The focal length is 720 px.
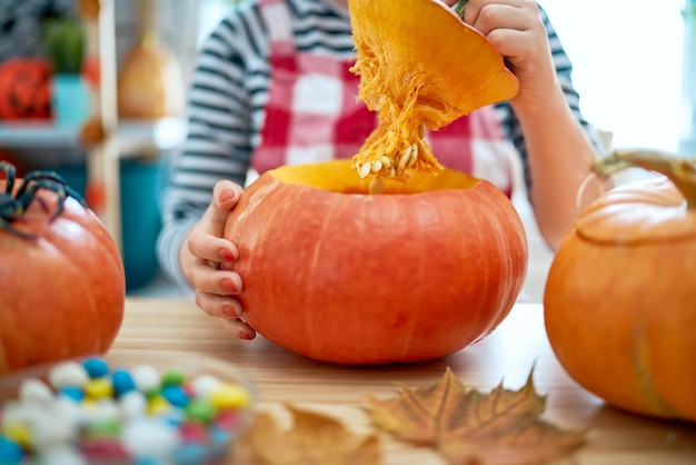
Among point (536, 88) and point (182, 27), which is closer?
point (536, 88)

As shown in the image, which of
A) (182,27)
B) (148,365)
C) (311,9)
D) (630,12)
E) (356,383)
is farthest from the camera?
(182,27)

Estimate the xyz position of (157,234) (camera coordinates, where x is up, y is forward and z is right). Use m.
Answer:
(-0.01, 2.30, -0.61)

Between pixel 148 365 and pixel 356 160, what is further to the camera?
pixel 356 160

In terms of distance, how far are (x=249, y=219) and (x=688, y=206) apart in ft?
1.05

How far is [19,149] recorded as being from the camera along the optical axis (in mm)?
2201

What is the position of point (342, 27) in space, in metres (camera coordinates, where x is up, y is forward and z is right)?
(0.32, 1.14, -0.01)

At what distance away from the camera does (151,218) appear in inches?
87.9

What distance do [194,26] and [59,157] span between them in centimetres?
66

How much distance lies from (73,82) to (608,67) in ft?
4.60

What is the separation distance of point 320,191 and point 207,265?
0.48 feet

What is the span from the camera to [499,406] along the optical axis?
0.48m

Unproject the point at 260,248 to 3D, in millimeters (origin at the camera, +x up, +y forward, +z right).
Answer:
(-12, 561, -68)

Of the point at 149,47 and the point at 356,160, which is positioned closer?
the point at 356,160

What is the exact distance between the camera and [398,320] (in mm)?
535

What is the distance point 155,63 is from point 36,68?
0.34 meters

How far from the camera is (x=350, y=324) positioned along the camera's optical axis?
0.54m

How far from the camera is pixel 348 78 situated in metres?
1.08

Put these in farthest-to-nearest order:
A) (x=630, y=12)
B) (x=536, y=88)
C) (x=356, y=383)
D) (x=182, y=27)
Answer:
(x=182, y=27)
(x=630, y=12)
(x=536, y=88)
(x=356, y=383)

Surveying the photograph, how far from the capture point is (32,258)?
1.50ft

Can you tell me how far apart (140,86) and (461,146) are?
139 cm

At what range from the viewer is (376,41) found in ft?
1.91

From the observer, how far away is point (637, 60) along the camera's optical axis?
1.96 metres
